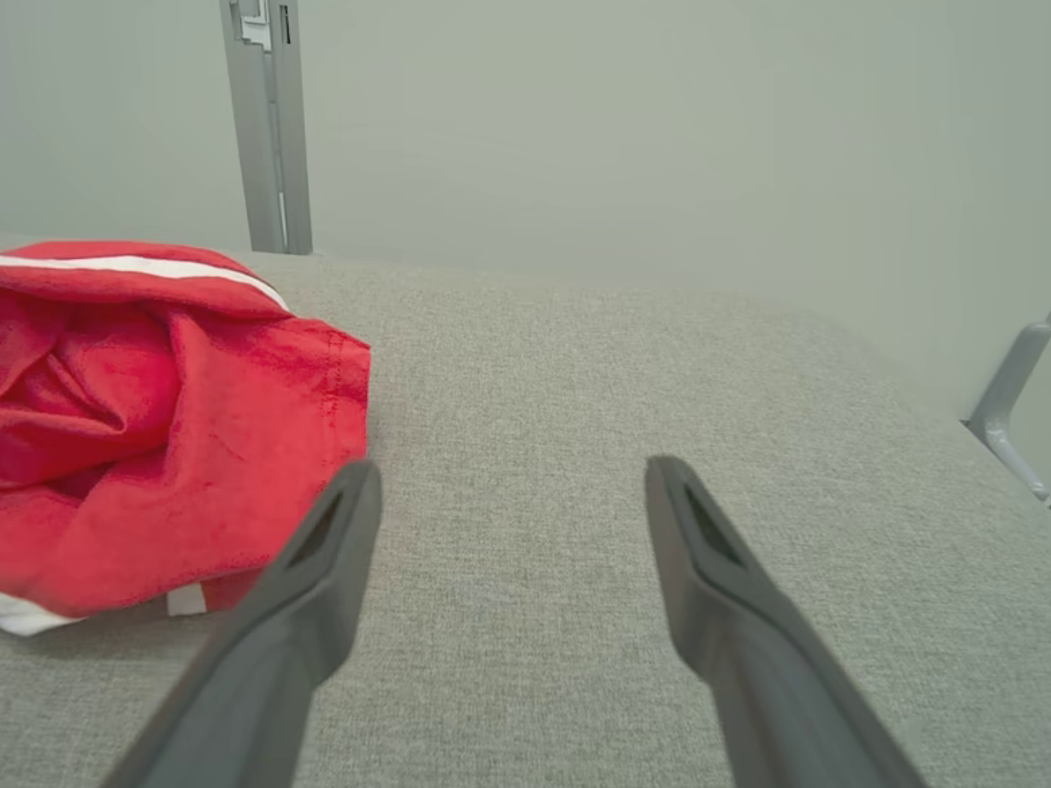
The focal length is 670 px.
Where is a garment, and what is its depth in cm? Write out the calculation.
Location: (72, 405)
Opposite edges: (7, 252), (7, 629)
Size in pixels = 629 - 252 = 377 px
Real size ≈ 12.4 cm
Distance from the camera = focal length × real size / size in pixels = 670 × 12.4 / 377 = 22.0 cm
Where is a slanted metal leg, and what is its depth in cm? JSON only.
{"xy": [989, 416], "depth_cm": 93.8}
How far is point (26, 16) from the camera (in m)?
0.66
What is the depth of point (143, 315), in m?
0.25
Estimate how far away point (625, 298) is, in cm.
47.4
